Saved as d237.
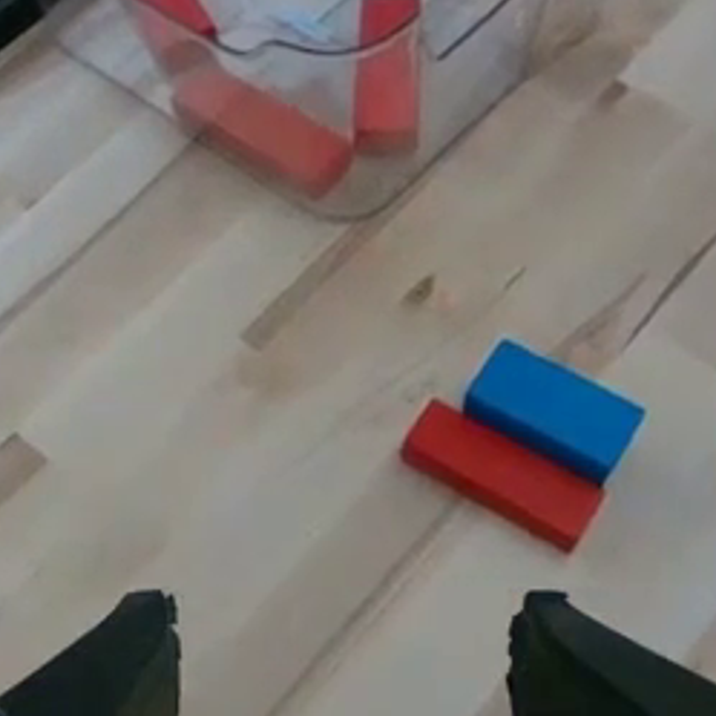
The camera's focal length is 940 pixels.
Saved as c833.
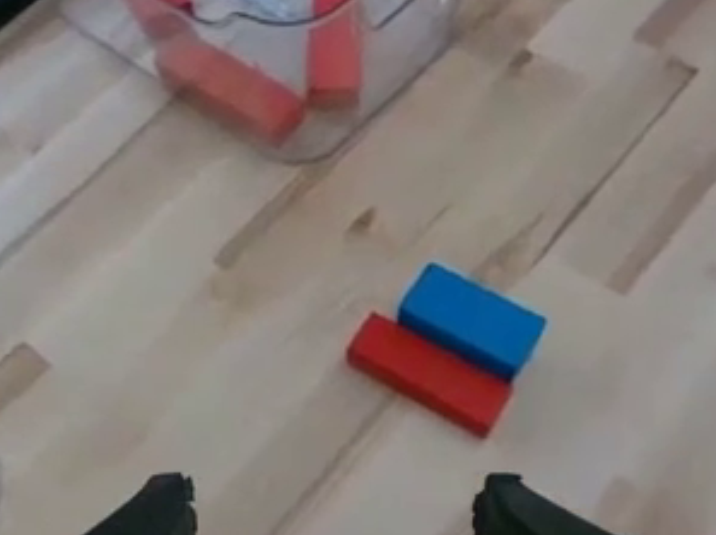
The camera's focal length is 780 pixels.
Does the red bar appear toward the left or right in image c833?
left
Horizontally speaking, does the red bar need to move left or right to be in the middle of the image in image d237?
right
